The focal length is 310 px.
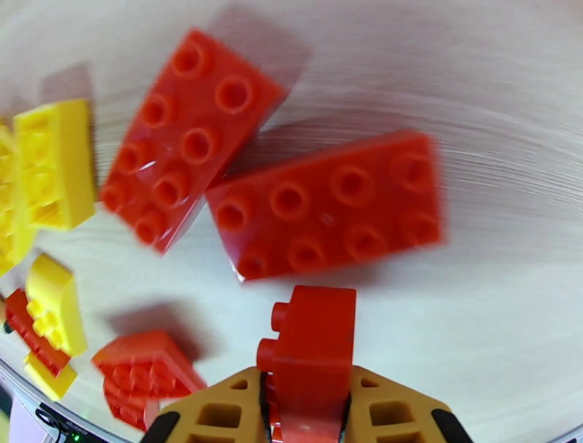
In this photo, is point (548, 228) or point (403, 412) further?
point (548, 228)

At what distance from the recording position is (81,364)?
6.43 inches

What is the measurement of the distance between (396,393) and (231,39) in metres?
0.114

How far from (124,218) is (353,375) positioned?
8.5cm

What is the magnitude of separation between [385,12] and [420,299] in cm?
10.3

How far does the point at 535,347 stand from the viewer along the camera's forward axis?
11.7 cm

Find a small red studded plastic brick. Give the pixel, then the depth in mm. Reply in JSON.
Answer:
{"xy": [310, 342], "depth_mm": 71}

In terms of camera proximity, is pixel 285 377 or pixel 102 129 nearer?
pixel 285 377

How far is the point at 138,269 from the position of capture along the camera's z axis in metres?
0.118

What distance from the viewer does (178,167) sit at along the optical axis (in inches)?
3.09

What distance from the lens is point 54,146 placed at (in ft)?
0.254

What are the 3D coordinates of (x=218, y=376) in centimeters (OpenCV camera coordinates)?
(-4.2, 7.5, 13.9)

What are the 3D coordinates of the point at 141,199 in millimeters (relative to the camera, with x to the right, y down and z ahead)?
(-48, -9, 83)

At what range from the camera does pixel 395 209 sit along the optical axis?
7.6 centimetres

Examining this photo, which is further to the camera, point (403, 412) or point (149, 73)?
point (149, 73)

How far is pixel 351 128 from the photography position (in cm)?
8.9

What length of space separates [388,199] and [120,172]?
78mm

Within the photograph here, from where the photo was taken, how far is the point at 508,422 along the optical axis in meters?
0.149
